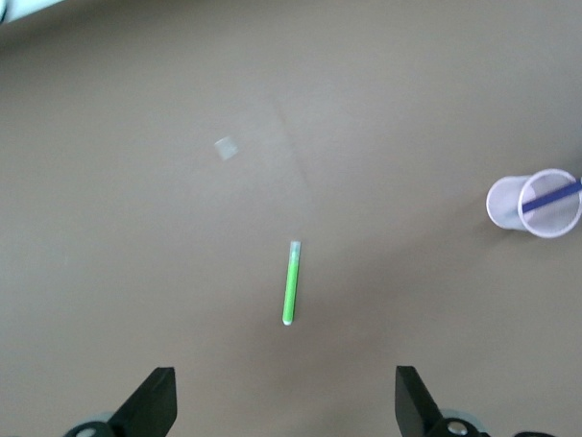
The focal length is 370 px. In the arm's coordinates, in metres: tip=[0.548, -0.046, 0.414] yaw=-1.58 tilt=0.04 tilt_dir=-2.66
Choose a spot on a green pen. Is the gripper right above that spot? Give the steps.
Green pen: at (295, 246)
Going straight down, the gripper lands at: (298, 240)
Error right in the picture ~ -0.006 m
Error up in the picture ~ -0.008 m
Picture right, in the arm's axes = (cos(yaw), sin(yaw)) = (cos(-1.58), sin(-1.58)) = (-0.009, -1.000)
Picture up, in the arm's axes = (-sin(yaw), cos(yaw)) = (1.000, -0.009)
Move = error right * picture right + error up * picture up = -0.006 * (-0.009, -1.000) + (-0.008) * (1.000, -0.009) = (-0.008, 0.006) m
Target = tip + move = (0.548, -0.046) + (-0.008, 0.006) = (0.540, -0.040) m
Distance to move = sqrt((-0.008)**2 + 0.006**2) = 0.010 m
Lined up (within 0.02 m)? 0.010 < 0.02, so yes
